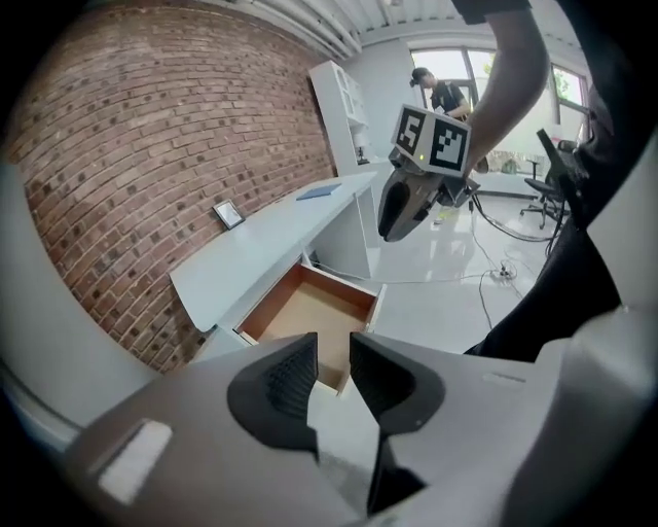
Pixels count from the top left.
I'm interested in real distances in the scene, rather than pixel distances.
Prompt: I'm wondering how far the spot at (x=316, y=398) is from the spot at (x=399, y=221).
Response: About 0.819 m

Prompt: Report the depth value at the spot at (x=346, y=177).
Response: About 1.003 m

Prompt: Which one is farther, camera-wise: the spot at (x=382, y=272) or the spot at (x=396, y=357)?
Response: The spot at (x=382, y=272)

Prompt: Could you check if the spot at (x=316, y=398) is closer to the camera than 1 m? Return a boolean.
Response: True

